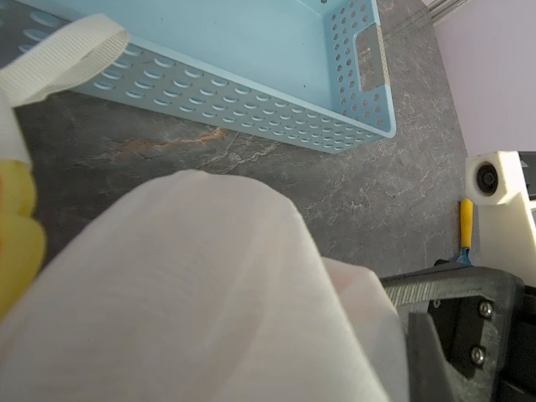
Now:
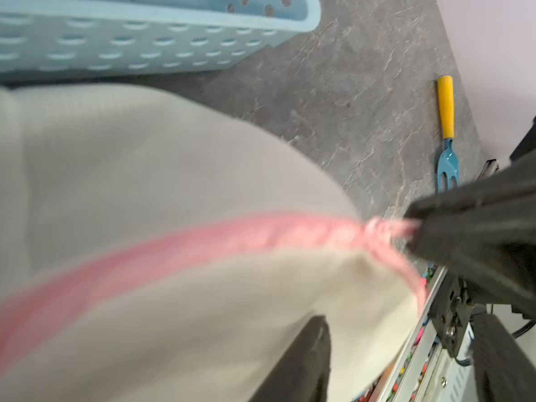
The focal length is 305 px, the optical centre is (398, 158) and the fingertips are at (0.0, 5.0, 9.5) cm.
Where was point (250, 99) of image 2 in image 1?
[340, 174]
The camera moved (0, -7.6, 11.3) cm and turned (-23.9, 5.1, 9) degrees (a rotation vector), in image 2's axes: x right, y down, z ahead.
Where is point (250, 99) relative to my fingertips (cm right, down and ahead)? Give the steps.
In image 1: (340, 174)
Lens distortion: small
Corrected for the turn = (340, 174) rotated by (23.9, -5.1, -9) degrees = (299, 53)
Parallax in x = 299 - 250 = 49 px
Pixels from centre = 299 - 398 = -99 px
Depth = (focal length · move right - pixels from centre · move ahead) / parallax = (305 · 0 - (-99) · 11.3) / 49 = (0 - (-1118.7)) / 49 = 1118.7 / 49 = 22.8 cm
Right of the camera ≈ -11.2 cm
Down from the camera ≈ -4.2 cm
Offset = (right, down, depth) - fingertips = (-11.2, -4.2, 22.8) - (0.0, 5.0, 9.5) = (-11.2, -9.2, 13.3) cm
Between the fingers? no
